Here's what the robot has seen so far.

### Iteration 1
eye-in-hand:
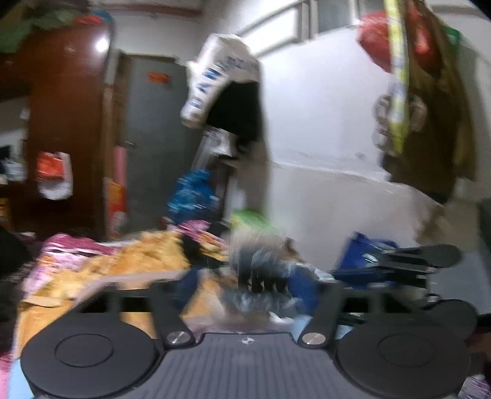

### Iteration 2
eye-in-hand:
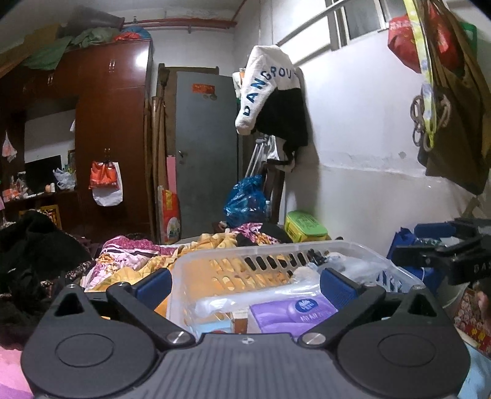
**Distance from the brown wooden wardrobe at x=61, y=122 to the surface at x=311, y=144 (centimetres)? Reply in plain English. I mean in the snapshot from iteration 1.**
The surface at x=311, y=144 and the brown wooden wardrobe at x=61, y=122 are 210.7 centimetres apart.

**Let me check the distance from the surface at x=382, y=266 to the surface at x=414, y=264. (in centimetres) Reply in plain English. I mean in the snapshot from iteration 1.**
From the surface at x=382, y=266 to the surface at x=414, y=264 it is 3.4 centimetres.

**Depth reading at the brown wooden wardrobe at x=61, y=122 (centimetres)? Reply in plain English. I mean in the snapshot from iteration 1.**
The brown wooden wardrobe at x=61, y=122 lies at roughly 144.1 centimetres from the camera.

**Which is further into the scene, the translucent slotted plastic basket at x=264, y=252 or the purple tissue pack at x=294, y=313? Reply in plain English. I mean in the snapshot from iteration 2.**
Ranking the translucent slotted plastic basket at x=264, y=252 and the purple tissue pack at x=294, y=313 by depth, the farther comes out as the translucent slotted plastic basket.

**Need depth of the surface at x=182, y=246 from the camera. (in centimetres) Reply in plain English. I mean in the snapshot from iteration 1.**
The range from the camera to the surface at x=182, y=246 is 107.8 centimetres.

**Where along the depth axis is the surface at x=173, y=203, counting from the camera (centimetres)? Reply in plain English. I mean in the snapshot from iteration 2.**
From where the picture was taken, the surface at x=173, y=203 is about 243.6 centimetres away.

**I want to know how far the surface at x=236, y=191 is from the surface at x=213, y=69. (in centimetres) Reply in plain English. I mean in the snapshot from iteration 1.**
In the real scene, the surface at x=236, y=191 and the surface at x=213, y=69 are separated by 83.5 centimetres, point to point.

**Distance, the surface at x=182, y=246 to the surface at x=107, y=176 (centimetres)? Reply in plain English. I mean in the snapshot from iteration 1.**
The distance of the surface at x=182, y=246 from the surface at x=107, y=176 is about 162.6 centimetres.

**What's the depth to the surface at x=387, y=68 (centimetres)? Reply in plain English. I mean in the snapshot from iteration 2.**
The z-distance from the camera to the surface at x=387, y=68 is 67.4 centimetres.

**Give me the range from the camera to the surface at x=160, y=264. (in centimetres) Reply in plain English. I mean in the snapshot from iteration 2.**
The camera's distance to the surface at x=160, y=264 comes out to 105.3 centimetres.

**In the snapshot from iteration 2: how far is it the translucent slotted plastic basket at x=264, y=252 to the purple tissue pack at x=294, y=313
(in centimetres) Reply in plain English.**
The real-world distance between the translucent slotted plastic basket at x=264, y=252 and the purple tissue pack at x=294, y=313 is approximately 12.9 centimetres.

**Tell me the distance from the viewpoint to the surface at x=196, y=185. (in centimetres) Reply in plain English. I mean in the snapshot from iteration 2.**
The surface at x=196, y=185 has a depth from the camera of 258.7 centimetres.

